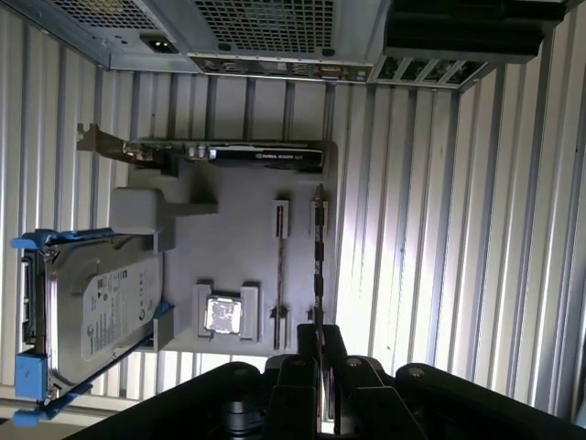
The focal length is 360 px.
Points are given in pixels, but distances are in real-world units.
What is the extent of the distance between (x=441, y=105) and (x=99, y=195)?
0.35 m

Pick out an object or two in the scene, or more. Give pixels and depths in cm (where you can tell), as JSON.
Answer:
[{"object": "metal bracket", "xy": [109, 144], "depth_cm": 25.8}, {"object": "grey fixture tray", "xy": [239, 247], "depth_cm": 35.7}, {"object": "processor chip", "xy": [223, 317], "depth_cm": 35.1}, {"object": "ram", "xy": [318, 257]}]

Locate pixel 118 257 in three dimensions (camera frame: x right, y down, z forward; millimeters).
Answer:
(-138, 26, 284)

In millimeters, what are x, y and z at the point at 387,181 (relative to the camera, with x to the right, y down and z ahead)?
(91, -40, 348)

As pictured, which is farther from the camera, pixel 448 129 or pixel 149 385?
pixel 149 385

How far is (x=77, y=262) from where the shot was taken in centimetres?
23.9

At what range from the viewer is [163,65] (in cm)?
34.9

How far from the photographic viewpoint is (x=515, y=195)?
344mm

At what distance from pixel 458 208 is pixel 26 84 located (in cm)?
45.1

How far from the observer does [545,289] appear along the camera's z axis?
34.9 cm

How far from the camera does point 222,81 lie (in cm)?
35.4

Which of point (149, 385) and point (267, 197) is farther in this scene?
point (149, 385)

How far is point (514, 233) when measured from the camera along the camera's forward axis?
34.7 cm

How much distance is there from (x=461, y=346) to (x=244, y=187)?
266 mm

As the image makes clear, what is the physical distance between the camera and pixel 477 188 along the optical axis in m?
0.34

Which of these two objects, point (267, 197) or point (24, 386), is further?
point (267, 197)

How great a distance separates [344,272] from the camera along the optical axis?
0.36 meters

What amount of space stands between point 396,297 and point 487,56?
0.22 m
